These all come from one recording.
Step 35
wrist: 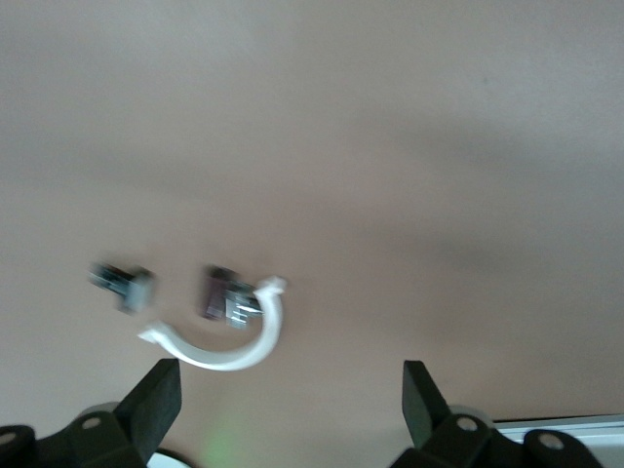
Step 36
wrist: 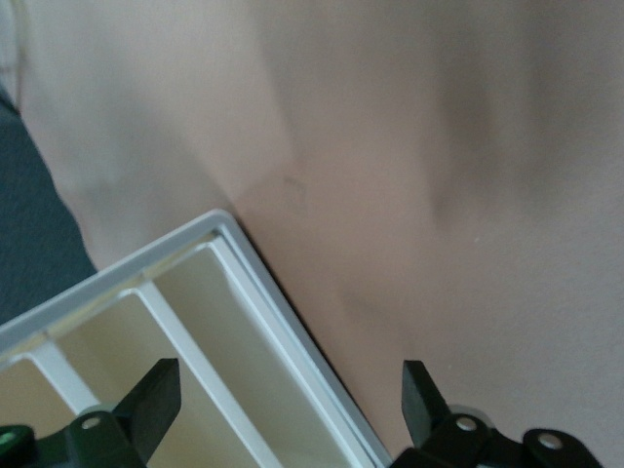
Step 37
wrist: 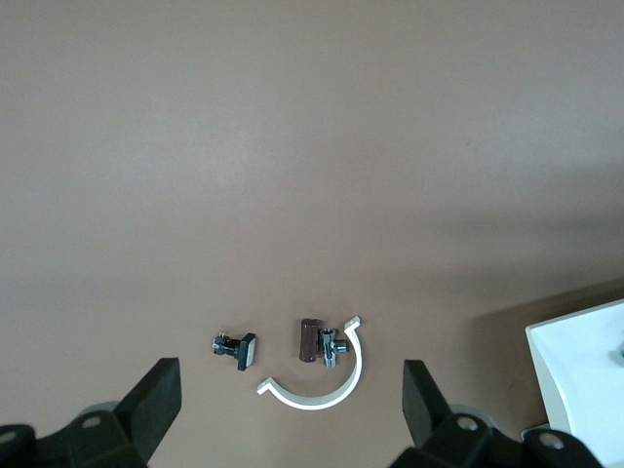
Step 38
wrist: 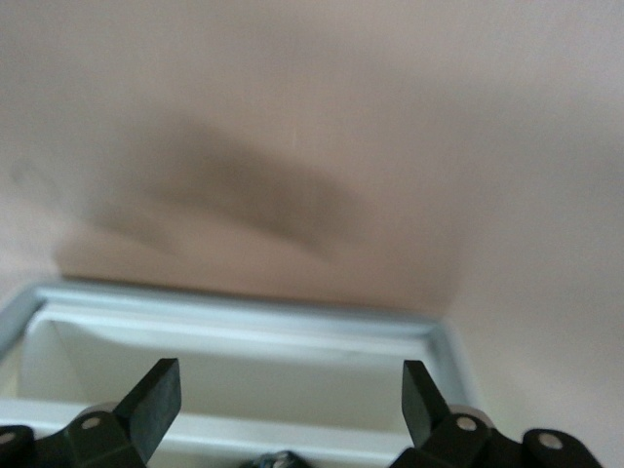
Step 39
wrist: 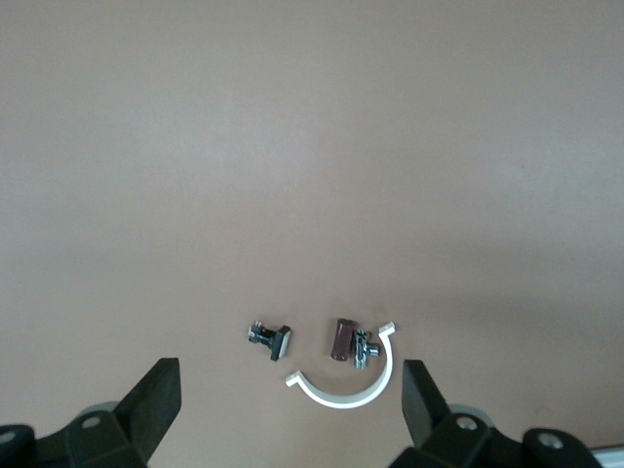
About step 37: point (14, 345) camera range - 25 inches
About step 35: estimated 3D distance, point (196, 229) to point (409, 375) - 14 inches
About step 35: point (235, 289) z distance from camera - 18 inches
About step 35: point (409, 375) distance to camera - 6 inches
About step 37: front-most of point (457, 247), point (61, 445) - point (61, 445)
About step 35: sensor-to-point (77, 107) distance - 15 inches
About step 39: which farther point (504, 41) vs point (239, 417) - point (239, 417)
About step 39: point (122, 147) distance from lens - 24 inches
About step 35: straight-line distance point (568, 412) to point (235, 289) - 20 inches
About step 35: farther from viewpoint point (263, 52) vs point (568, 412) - point (568, 412)
